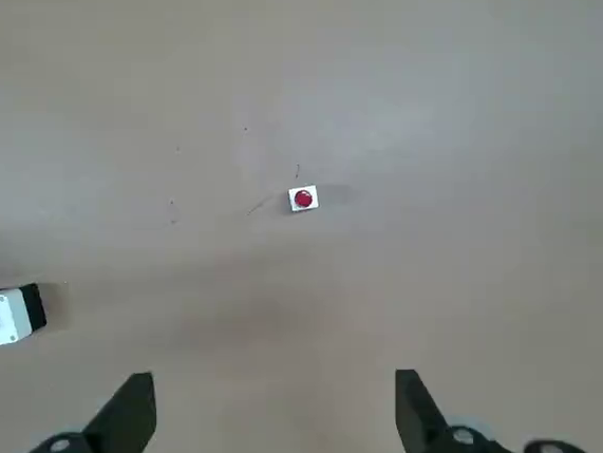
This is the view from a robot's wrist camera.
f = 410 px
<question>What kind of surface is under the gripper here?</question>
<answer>It's a plain, smooth beige-grey surface with a few small dark marks and scuffs.</answer>
<question>What's the camera depth reading for the red button switch at pixel (301, 197)? Give it in mm.</question>
<answer>572 mm</answer>
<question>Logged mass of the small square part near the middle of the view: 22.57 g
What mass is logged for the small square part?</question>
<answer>The logged mass is 22.57 g.</answer>
<question>Would you say pixel (435, 294) sits under 1500 mm away from the camera? Return a boolean.</question>
<answer>true</answer>
<question>What's the spatial distance between pixel (183, 308) and the red button switch at pixel (301, 197)? Give it in mm.</question>
<answer>256 mm</answer>
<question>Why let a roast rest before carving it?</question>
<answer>Resting lets the juices settle back through the meat, so less runs out when you cut it.</answer>
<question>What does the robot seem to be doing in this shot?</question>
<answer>The open gripper seems to be lined up over a small square part, perhaps to press it or pick it up, though one photo can't confirm that.</answer>
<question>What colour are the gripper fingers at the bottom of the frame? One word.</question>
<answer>Black</answer>
